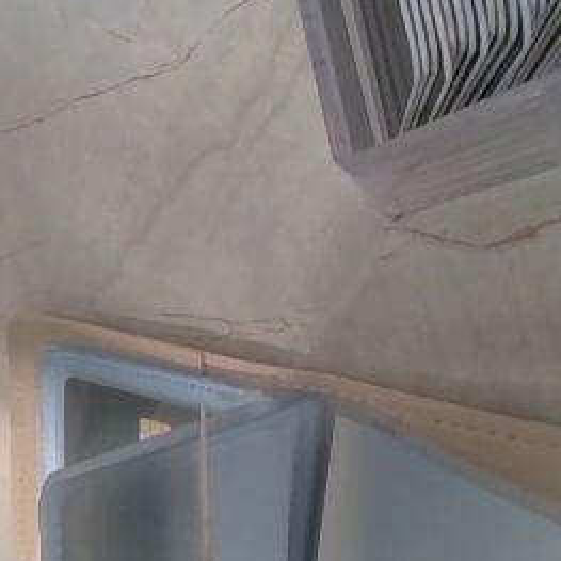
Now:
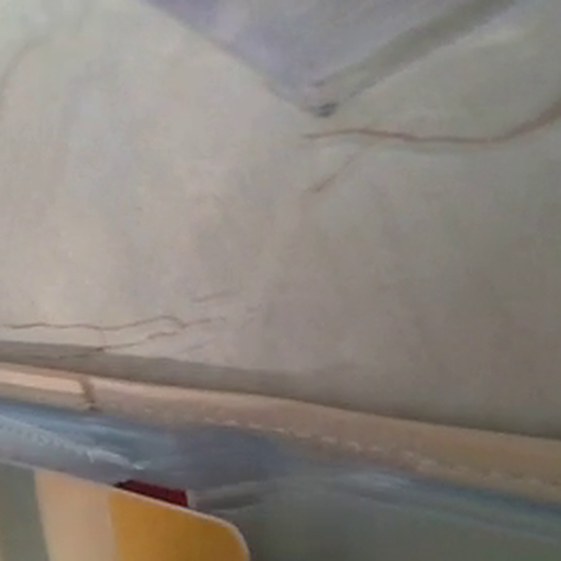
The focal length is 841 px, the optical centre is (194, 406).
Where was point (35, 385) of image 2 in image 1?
[173, 354]
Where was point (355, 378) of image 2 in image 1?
[391, 365]
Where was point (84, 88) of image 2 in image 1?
[248, 178]
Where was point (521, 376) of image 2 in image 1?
[484, 370]
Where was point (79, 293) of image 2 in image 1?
[220, 298]
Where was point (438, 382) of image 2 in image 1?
[439, 371]
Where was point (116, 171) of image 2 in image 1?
[260, 229]
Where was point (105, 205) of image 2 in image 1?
[249, 248]
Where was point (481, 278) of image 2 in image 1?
[469, 316]
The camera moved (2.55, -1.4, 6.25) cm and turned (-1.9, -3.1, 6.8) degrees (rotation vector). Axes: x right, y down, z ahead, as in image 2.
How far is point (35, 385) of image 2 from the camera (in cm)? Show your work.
In image 1: (173, 354)
Lens distortion: small
Corrected for the turn = (173, 354) rotated by (1.9, 3.1, -6.8) degrees = (211, 326)
Disparity in x = 211 - 35 = 176 px
Pixels from centre = 211 - 194 = 17 px
Depth = (focal length × move right - pixels from centre × move ahead) / disparity = (841 × 2.55 - 17 × 6.25) / 176 = (2144.55 - 106.25) / 176 = 2038.3 / 176 = 11.6 cm
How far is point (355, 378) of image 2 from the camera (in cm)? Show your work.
In image 1: (391, 365)
Lens distortion: small
Corrected for the turn = (391, 365) rotated by (1.9, 3.1, -6.8) degrees = (432, 310)
Disparity in x = 432 - 355 = 77 px
Pixels from centre = 432 - 194 = 238 px
Depth = (focal length × move right - pixels from centre × move ahead) / disparity = (841 × 2.55 - 238 × 6.25) / 77 = (2144.55 - 1487.5) / 77 = 657.05 / 77 = 8.5 cm
